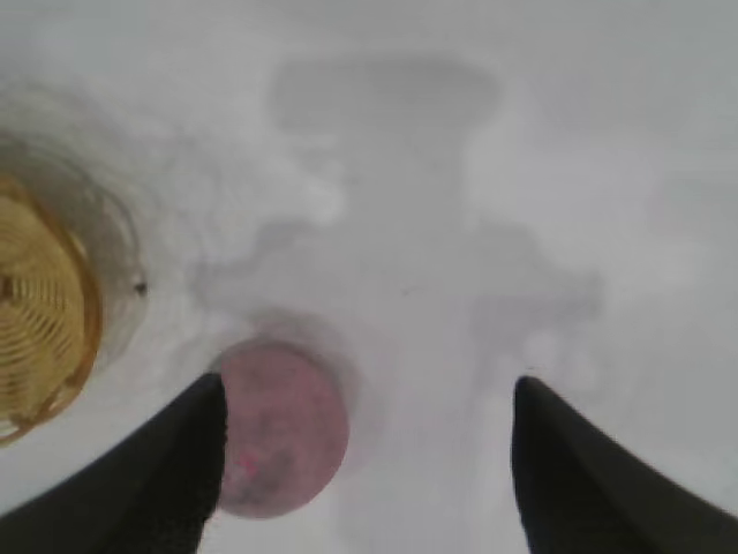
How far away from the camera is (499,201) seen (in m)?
0.229

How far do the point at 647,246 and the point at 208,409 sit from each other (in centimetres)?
18.8

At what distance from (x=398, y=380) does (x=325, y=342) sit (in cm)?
3.4

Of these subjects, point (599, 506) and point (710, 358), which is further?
point (710, 358)

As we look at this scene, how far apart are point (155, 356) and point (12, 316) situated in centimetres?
5.4

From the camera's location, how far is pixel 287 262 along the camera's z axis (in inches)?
9.22

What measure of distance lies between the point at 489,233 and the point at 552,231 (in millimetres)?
25

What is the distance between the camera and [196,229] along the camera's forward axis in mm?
233

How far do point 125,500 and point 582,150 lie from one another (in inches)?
7.91

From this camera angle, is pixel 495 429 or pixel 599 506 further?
pixel 495 429

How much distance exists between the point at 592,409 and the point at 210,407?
0.184 metres

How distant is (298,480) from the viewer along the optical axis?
0.712 ft

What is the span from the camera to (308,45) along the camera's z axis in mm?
221

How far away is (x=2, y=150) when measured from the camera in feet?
0.750

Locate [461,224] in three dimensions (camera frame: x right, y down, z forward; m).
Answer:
(0.035, -0.016, 0.231)

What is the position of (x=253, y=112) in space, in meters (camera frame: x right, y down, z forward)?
(-0.045, -0.058, 0.225)

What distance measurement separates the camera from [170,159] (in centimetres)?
22.8

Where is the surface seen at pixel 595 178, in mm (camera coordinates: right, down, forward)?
(85, -33, 228)

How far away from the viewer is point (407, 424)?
0.246 metres

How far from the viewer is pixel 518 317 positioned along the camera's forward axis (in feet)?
0.777
